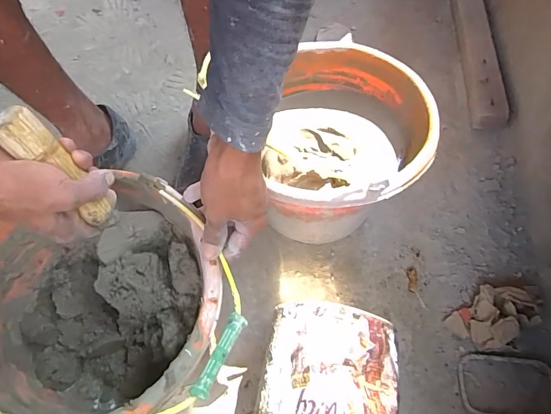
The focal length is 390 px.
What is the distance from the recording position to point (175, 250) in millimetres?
425

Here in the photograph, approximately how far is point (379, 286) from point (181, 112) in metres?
0.494

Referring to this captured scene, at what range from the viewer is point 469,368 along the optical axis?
0.525m

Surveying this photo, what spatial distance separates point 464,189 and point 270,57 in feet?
1.677

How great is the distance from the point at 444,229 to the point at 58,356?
0.579 meters

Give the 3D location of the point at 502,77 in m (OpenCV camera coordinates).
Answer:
(0.442, -0.253, 0.769)

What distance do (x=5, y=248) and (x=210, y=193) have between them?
272 millimetres

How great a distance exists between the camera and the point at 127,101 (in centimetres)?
78.1

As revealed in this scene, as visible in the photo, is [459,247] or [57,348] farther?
[459,247]

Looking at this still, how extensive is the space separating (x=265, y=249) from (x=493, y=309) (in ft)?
1.095

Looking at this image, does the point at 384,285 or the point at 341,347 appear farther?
the point at 384,285

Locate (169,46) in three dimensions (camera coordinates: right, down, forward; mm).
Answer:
(-236, -356, 869)

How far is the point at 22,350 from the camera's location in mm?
452

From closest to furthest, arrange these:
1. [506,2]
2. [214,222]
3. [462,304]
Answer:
[214,222]
[462,304]
[506,2]

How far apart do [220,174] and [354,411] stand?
25.7 cm

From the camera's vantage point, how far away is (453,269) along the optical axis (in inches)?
23.62

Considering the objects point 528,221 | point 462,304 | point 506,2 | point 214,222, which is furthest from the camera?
point 506,2

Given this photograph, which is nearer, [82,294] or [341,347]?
[341,347]

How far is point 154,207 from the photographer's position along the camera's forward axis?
46.4cm

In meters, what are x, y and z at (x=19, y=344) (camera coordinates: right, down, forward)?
(-0.300, 0.161, 0.451)

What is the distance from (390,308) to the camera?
56.7 cm

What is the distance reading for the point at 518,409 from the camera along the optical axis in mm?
494

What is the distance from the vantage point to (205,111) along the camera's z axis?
0.347m
